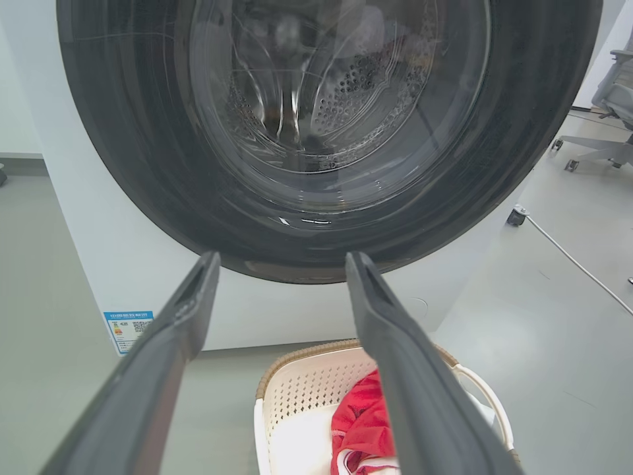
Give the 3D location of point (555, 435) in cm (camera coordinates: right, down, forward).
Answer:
(44.5, 36.9, 60.9)

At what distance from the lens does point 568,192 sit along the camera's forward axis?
64.25 inches

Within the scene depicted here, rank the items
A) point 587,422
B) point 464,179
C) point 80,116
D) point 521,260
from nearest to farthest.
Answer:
point 80,116 → point 464,179 → point 587,422 → point 521,260

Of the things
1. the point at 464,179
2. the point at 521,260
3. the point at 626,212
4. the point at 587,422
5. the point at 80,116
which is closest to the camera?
the point at 80,116

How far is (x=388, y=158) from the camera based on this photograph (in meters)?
0.430

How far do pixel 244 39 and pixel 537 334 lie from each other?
894 millimetres

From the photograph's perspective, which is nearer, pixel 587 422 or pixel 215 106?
pixel 215 106

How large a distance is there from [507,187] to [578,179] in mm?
1832

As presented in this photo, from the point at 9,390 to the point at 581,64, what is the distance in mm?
835

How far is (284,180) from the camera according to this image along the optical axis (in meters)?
0.408

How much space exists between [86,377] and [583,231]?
1.659 meters

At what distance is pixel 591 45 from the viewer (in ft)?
1.098

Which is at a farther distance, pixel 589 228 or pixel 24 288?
pixel 589 228

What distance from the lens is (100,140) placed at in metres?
0.292

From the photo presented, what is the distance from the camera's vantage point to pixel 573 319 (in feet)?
2.932

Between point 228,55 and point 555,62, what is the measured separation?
32.8 cm

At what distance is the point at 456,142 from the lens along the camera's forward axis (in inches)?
15.62

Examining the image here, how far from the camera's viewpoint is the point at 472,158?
40.4cm

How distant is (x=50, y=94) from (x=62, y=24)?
0.217 ft

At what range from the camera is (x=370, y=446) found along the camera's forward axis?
0.405 m

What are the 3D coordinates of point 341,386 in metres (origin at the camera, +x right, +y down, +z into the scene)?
(0.041, 0.242, 0.519)

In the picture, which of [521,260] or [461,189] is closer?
[461,189]

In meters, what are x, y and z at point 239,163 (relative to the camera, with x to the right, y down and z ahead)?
(-0.091, -0.087, 0.379)
